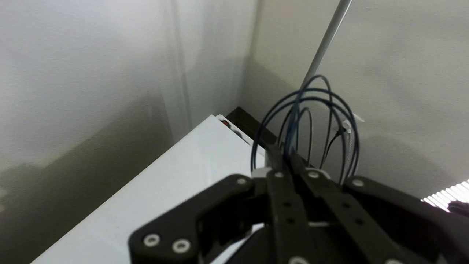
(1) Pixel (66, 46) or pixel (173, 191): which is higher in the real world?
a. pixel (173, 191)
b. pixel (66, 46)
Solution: b. pixel (66, 46)
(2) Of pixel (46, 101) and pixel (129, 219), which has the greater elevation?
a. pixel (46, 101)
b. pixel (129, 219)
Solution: a. pixel (46, 101)
